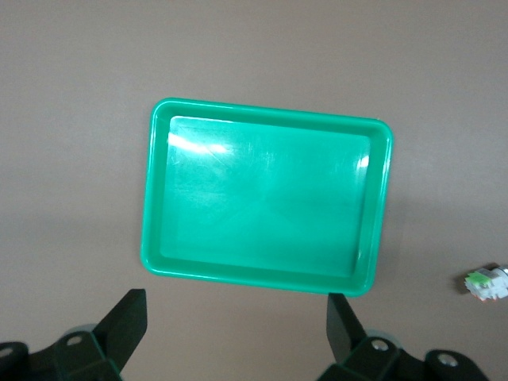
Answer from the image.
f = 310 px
Operator: If the gripper were to line up with the green tray at (265, 198), would it shift left or right? Tell me briefly.
Robot: Right, no doubt.
Operator: From the hand camera, give the green tray at (265, 198)'s vertical offset from the gripper centerline. I need it in mm. Answer in a sentence.
Robot: I'd say 30 mm up.
Operator: If the gripper moves 200 mm in the direction it points, is it still short of the green tray at (265, 198), or not? (Y/N)
Robot: Y.
